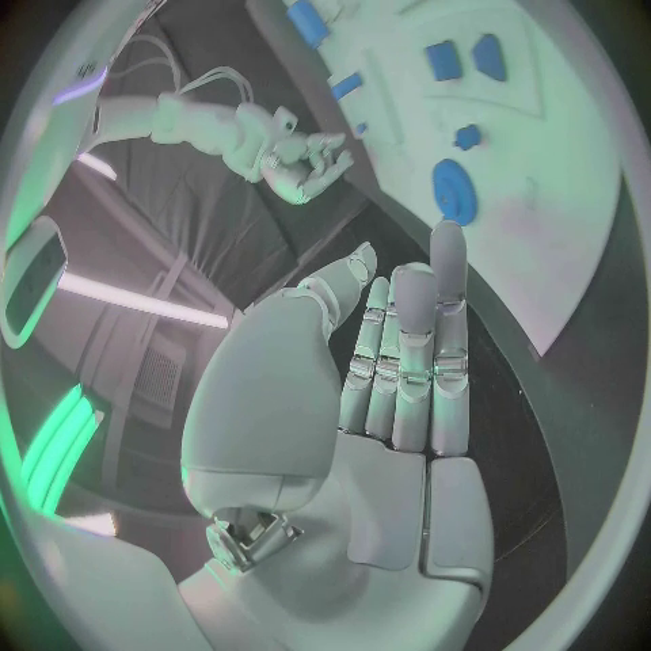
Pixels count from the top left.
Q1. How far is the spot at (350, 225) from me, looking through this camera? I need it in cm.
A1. 106.2

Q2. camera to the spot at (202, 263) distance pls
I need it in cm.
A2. 107.4

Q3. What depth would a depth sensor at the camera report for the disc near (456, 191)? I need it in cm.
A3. 13.3

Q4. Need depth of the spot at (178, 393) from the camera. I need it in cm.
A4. 142.3

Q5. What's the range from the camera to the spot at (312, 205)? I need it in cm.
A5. 99.0

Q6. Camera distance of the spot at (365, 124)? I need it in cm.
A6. 22.4

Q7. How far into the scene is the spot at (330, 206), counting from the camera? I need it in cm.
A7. 101.8

